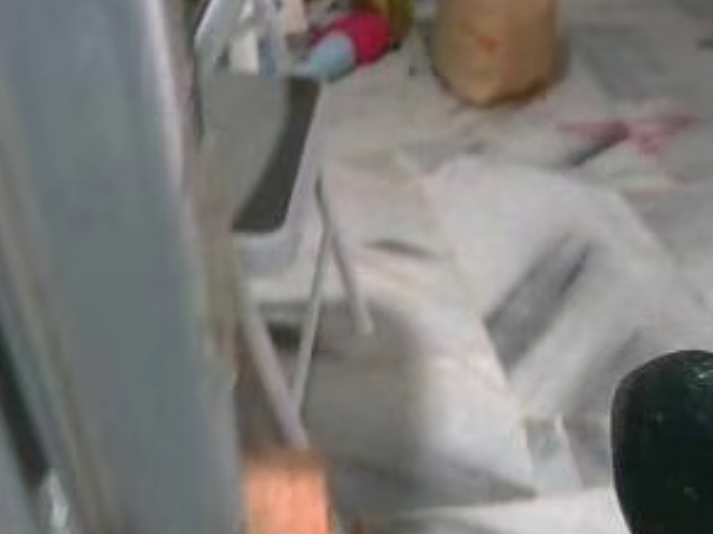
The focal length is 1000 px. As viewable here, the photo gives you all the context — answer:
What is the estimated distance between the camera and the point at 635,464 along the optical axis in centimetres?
10.1

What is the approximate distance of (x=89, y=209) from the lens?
138 millimetres

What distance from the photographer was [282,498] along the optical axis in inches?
33.63

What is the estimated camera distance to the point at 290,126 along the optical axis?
1.01 m

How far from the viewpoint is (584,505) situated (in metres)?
1.10

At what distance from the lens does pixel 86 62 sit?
12.9 cm

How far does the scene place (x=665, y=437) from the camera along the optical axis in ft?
0.31

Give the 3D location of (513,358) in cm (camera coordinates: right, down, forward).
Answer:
(19.7, 11.9, 130.3)

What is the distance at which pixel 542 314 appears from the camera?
54.57 inches

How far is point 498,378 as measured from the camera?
127.0 cm

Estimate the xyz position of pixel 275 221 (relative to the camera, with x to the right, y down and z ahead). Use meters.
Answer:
(-0.071, -0.038, 0.872)
